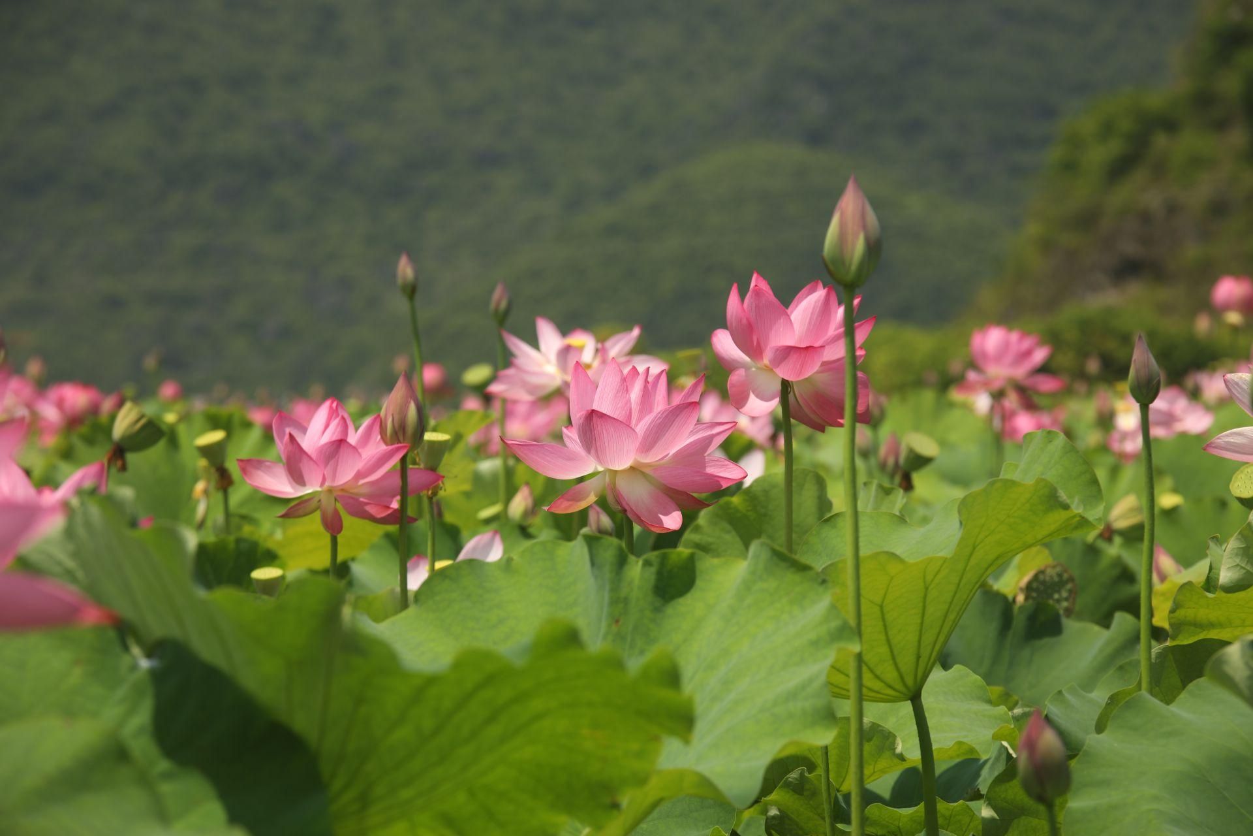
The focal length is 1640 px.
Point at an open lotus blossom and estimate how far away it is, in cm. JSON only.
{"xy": [633, 448], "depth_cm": 160.5}
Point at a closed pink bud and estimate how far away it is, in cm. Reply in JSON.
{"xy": [1043, 761], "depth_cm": 128.9}
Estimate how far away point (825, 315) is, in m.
1.664
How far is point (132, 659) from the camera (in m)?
1.226
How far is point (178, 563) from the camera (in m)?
1.179
